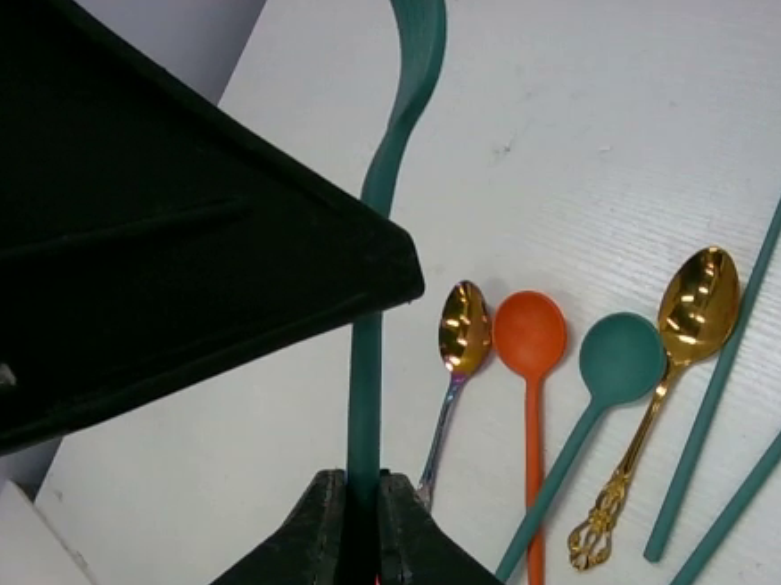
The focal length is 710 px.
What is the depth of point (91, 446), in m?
0.591
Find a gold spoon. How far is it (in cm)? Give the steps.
Pixel: (698, 313)
Edges: (572, 564), (728, 253)
Apparent size = sqrt((728 - 572)**2 + (564 - 253)**2) = 348 px
Actual size ~ 16.2 cm
Depth = focal length * actual size / apparent size = 710 * 16.2 / 348 = 33.1 cm
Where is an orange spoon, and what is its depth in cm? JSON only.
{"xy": [528, 321], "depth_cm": 36.7}
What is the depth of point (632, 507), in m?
0.334
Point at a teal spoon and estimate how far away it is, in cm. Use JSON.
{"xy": [623, 352], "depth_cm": 33.8}
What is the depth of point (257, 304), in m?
0.113
